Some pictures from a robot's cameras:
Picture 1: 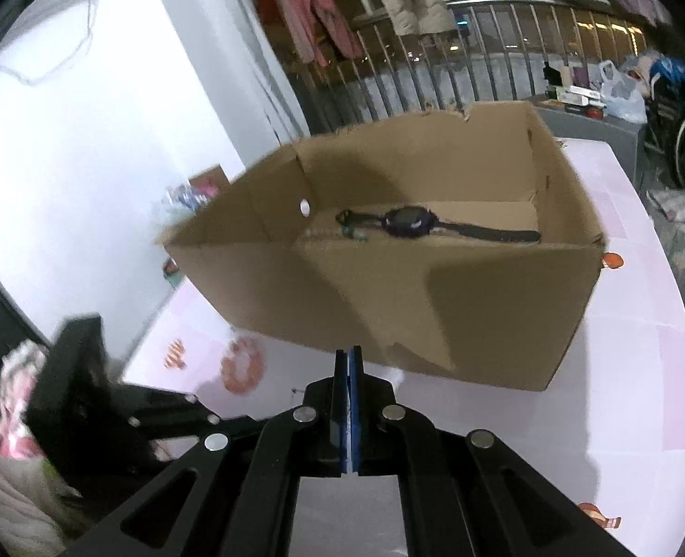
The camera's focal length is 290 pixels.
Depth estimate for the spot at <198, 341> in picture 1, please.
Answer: 11.5 inches
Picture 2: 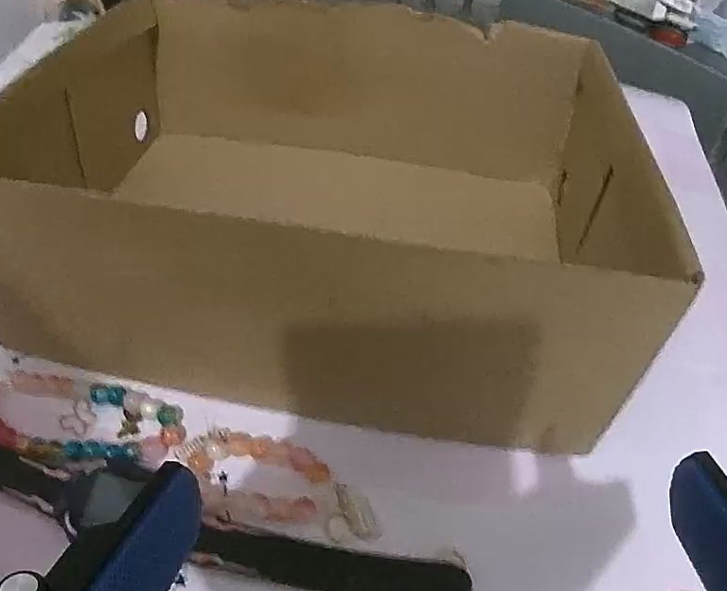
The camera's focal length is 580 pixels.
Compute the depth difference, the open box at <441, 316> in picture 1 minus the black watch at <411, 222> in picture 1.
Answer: -6.1 inches
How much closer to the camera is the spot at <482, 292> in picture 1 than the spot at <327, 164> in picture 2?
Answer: 11.3 inches
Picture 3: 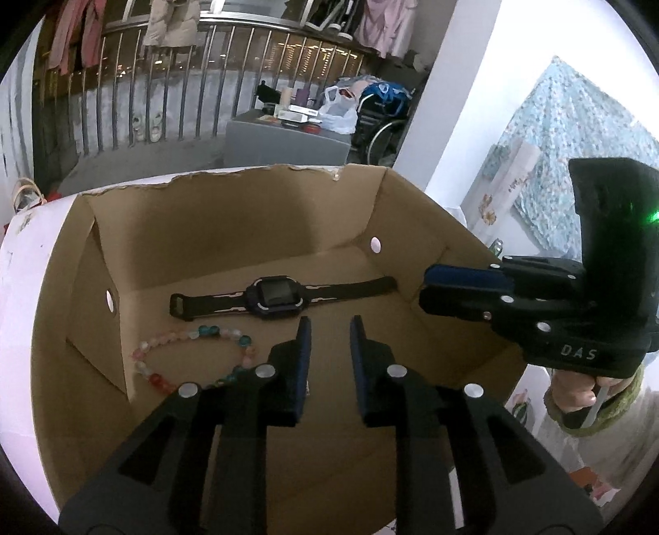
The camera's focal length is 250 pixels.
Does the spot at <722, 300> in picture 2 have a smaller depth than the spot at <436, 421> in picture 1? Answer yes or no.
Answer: no
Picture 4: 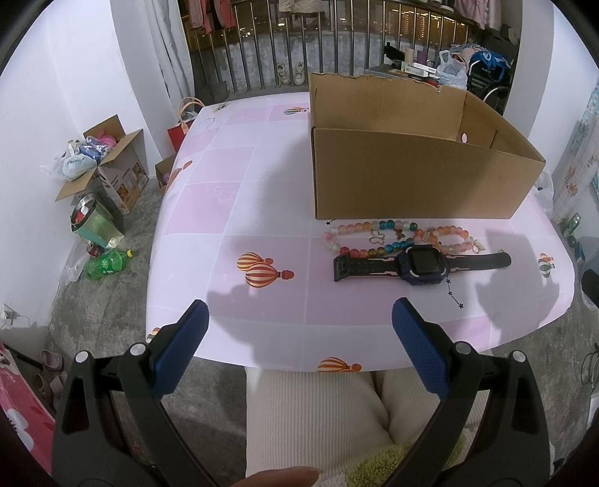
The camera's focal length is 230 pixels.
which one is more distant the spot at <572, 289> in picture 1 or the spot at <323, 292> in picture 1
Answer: the spot at <323, 292> in picture 1
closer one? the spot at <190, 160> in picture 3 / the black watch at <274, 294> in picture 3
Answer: the black watch at <274, 294> in picture 3
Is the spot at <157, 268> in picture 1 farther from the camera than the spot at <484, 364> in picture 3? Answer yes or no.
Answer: yes
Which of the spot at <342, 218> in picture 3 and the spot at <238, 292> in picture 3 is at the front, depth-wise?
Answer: the spot at <238, 292> in picture 3
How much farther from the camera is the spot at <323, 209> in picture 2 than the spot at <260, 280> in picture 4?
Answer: 5.2 inches
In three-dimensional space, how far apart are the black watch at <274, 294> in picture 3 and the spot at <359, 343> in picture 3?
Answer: 5.3 inches
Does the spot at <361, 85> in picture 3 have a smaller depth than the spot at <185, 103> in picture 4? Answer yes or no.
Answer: no
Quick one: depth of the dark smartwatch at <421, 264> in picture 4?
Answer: 7.8 inches
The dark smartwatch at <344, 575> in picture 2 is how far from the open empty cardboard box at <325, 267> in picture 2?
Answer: 4.5 inches
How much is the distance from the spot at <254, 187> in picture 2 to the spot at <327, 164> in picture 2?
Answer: 2.1 inches
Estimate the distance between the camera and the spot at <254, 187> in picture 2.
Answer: 14.2 inches
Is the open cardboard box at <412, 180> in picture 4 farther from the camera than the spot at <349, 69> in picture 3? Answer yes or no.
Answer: no
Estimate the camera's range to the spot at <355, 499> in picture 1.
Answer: 5.0 inches
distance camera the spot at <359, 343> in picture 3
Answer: 3.7 inches
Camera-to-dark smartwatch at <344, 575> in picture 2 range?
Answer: 7.9 inches
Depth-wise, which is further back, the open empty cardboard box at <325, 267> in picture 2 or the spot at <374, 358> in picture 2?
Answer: the spot at <374, 358> in picture 2
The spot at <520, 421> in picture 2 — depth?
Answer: 8.8 inches
